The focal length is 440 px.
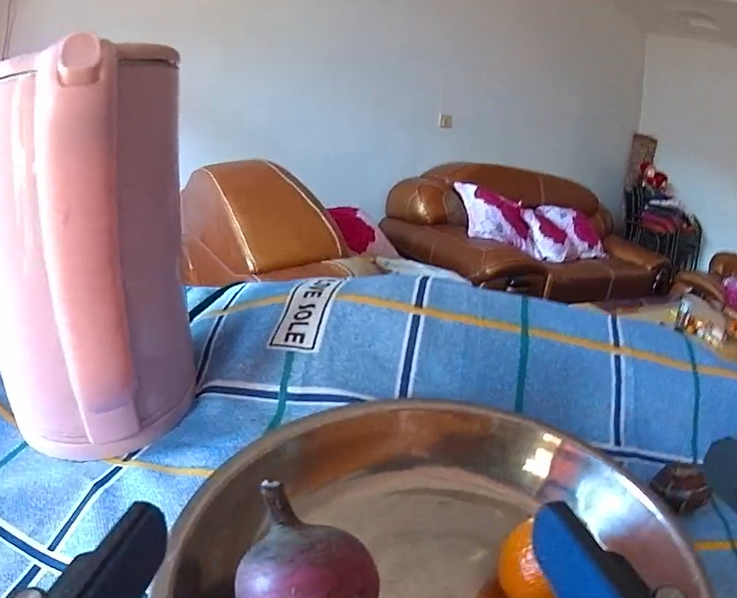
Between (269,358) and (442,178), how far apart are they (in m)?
2.516

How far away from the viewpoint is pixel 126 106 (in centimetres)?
16.7

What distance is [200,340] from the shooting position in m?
0.329

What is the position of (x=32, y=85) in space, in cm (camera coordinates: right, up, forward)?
(-14.2, 10.4, 13.6)

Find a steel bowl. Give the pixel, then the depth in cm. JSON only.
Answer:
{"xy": [433, 411], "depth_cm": 23.1}

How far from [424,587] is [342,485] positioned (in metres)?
0.069

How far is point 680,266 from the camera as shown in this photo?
3.233 metres

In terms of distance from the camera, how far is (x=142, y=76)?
0.172 meters

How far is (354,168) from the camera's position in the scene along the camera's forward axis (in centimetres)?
251.6

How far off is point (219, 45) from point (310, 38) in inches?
19.57

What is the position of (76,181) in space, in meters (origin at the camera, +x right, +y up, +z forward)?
(-0.095, 0.044, 0.120)

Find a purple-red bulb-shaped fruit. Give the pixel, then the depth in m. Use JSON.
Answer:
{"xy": [307, 587], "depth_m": 0.116}

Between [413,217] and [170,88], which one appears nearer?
[170,88]

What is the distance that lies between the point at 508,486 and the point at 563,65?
379.5cm

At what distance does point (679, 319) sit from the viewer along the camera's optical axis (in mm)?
1502

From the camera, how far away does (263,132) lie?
219.5 cm

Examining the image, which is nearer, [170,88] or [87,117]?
[87,117]

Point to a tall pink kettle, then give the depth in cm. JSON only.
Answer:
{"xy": [80, 249], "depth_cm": 12.9}

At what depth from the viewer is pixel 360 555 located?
135 mm

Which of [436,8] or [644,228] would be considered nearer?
[436,8]
